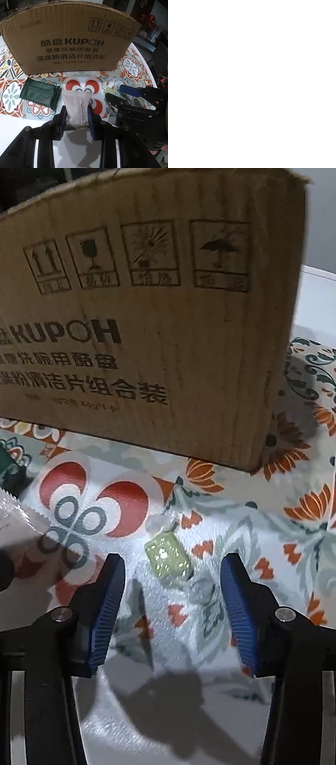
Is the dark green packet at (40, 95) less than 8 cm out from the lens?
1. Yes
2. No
2
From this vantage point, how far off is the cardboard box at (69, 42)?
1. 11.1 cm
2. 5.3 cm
1
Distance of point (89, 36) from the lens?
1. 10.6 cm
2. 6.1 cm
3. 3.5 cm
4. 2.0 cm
1
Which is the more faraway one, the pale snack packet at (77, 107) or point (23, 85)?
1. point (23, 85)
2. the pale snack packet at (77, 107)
1
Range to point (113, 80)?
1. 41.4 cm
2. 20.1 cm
2
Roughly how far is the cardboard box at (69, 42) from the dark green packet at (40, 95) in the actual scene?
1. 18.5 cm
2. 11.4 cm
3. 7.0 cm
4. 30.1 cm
2
